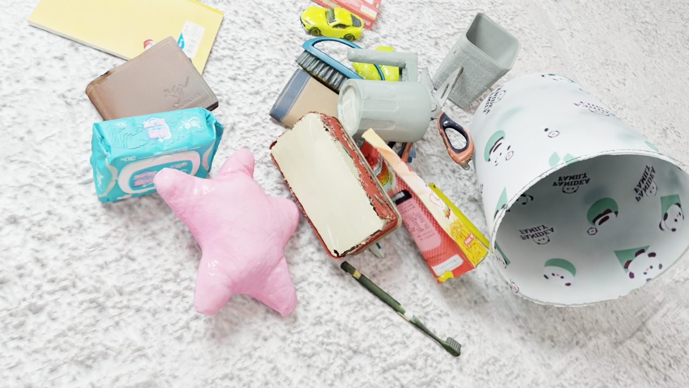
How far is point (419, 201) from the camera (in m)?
0.594
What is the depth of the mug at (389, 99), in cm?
66.5
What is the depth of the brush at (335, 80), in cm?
71.4
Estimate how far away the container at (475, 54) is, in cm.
80.9
